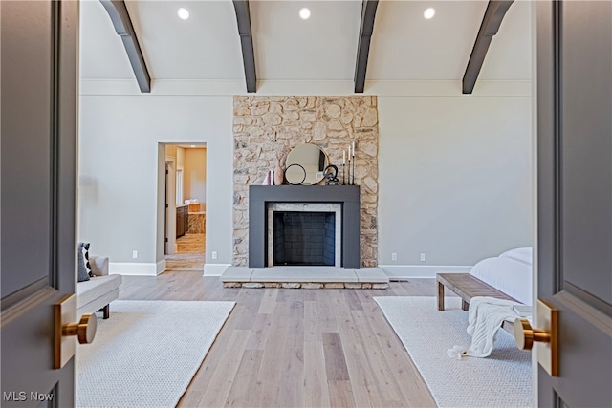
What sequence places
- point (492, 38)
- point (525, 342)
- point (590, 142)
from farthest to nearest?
1. point (492, 38)
2. point (525, 342)
3. point (590, 142)

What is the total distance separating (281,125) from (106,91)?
2.87 meters

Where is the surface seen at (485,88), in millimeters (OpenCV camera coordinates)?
(2840, -1833, 5793)

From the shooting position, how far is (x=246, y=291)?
4969 mm

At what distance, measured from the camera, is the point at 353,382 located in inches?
101

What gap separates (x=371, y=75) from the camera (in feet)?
18.8

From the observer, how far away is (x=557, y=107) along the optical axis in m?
0.75

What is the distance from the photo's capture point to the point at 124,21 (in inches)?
192

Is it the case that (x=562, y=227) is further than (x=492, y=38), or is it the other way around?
(x=492, y=38)

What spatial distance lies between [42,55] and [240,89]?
5.41m

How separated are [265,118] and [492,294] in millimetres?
4103

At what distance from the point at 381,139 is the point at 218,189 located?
2735mm

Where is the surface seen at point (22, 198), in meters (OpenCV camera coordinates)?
(-0.50, -0.01, 0.64)

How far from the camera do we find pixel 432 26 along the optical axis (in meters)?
5.08

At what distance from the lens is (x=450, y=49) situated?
5.36 meters

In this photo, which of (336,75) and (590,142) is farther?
(336,75)

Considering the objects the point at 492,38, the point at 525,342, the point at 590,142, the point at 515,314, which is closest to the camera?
the point at 590,142

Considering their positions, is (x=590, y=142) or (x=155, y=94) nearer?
(x=590, y=142)

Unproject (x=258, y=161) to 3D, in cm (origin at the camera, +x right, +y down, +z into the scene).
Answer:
(-76, -69, 588)

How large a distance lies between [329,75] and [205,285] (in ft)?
12.2

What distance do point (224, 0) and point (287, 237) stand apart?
11.6ft

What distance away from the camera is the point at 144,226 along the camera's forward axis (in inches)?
235

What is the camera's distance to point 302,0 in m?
4.82
